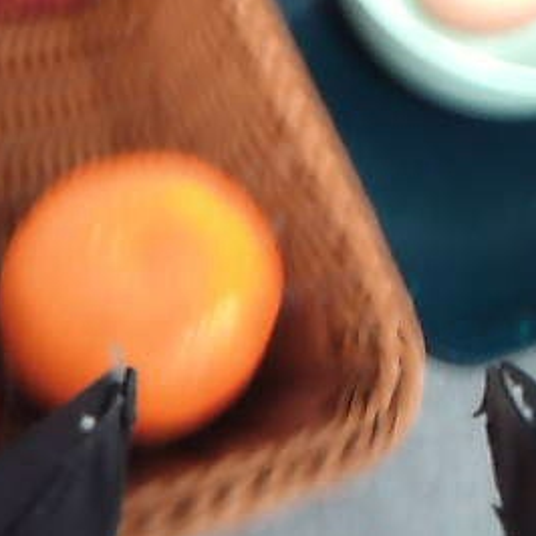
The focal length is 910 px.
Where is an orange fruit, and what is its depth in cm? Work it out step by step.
Location: (144, 260)
Edge pixels: (13, 240), (268, 339)
Apparent span = sqrt((268 - 13)^2 + (339 - 240)^2) = 274 px
Actual span ≈ 7.3 cm
Distance = focal length * actual span / apparent span = 910 * 7.3 / 274 = 24.2 cm
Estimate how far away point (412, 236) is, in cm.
33.2
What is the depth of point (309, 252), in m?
0.269
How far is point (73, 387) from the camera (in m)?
0.232
